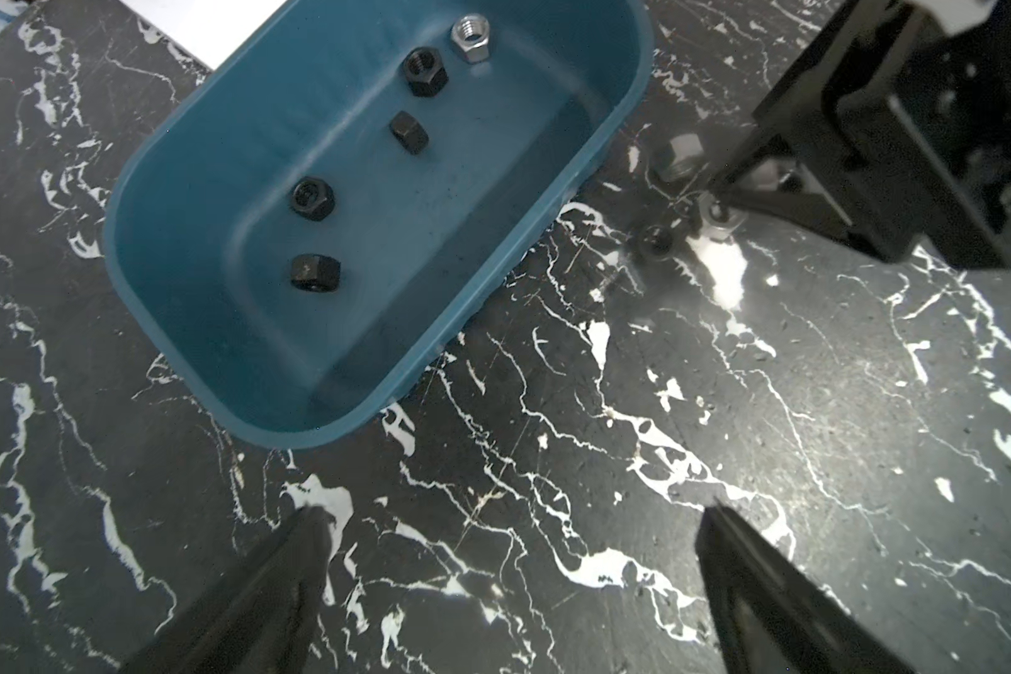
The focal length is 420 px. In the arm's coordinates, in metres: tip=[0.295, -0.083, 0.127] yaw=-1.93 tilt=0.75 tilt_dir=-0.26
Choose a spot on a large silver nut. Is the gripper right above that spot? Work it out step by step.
Large silver nut: pixel (677, 159)
Going straight down, the gripper lands at: (538, 467)
Error right in the image ≈ 0.074 m
Error up in the image ≈ 0.140 m
Image right, in the arm's axes = (cos(yaw), sin(yaw)) = (cos(-1.93), sin(-1.93)) = (-0.352, -0.936)
Image up, in the arm's axes = (-sin(yaw), cos(yaw)) = (0.936, -0.352)
Move = error right · image right + error up · image up = 0.074 · (-0.352, -0.936) + 0.140 · (0.936, -0.352) = (0.105, -0.119) m
Target = tip + move = (0.295, -0.083) + (0.105, -0.119) = (0.400, -0.202) m
Distance to move = √(0.105² + (-0.119)²) = 0.159 m
Lined up (within 0.02 m)? 0.159 ≥ 0.02, so no
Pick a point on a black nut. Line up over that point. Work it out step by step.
Black nut: pixel (425, 75)
Going straight down, the gripper lands at: (538, 467)
Error right in the image ≈ -0.061 m
Error up in the image ≈ 0.203 m
Image right, in the arm's axes = (cos(yaw), sin(yaw)) = (cos(-1.93), sin(-1.93)) = (-0.352, -0.936)
Image up, in the arm's axes = (-sin(yaw), cos(yaw)) = (0.936, -0.352)
Move = error right · image right + error up · image up = -0.061 · (-0.352, -0.936) + 0.203 · (0.936, -0.352) = (0.211, -0.014) m
Target = tip + move = (0.295, -0.083) + (0.211, -0.014) = (0.506, -0.097) m
Distance to move = √(0.211² + (-0.014)²) = 0.211 m
Lined up already (within 0.02 m)? 0.211 ≥ 0.02, so no
